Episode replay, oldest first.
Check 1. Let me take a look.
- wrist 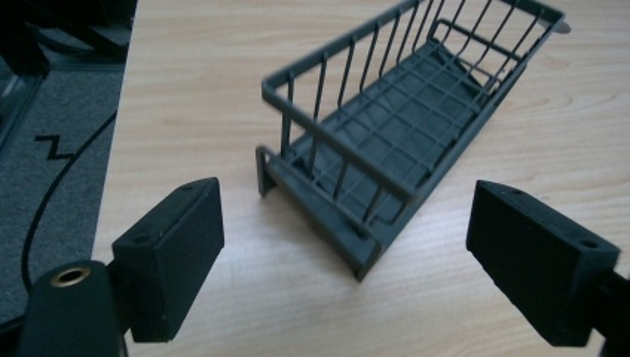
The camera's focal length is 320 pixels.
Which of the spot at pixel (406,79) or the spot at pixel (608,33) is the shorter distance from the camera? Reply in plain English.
From the camera's viewpoint, the closer of the spot at pixel (406,79) and the spot at pixel (608,33) is the spot at pixel (406,79).

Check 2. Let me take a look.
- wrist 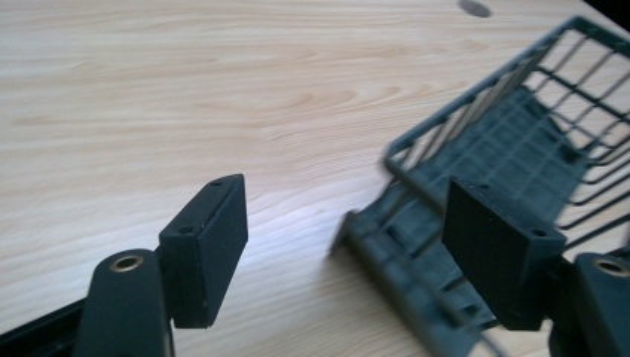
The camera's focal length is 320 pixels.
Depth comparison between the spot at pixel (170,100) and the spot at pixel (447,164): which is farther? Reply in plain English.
Seen from the camera, of the spot at pixel (170,100) and the spot at pixel (447,164) the further one is the spot at pixel (170,100).

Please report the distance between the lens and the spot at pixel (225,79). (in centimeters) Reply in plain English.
Along the camera's viewing axis, the spot at pixel (225,79) is 28.4 centimeters out.

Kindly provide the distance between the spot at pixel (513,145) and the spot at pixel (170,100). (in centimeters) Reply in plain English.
The distance of the spot at pixel (513,145) from the spot at pixel (170,100) is about 27.0 centimeters.

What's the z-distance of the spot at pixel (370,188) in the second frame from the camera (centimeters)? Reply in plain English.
Measured from the camera, the spot at pixel (370,188) in the second frame is 24.3 centimeters away.

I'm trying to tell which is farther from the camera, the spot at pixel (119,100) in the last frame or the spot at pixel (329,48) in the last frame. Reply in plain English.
Out of the spot at pixel (119,100) in the last frame and the spot at pixel (329,48) in the last frame, the one further from the camera is the spot at pixel (329,48) in the last frame.

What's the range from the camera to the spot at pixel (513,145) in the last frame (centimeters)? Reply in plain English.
The spot at pixel (513,145) in the last frame has a depth from the camera of 24.3 centimeters.

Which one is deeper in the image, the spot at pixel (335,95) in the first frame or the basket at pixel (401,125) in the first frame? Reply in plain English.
Of the basket at pixel (401,125) in the first frame and the spot at pixel (335,95) in the first frame, the one with the larger depth is the spot at pixel (335,95) in the first frame.

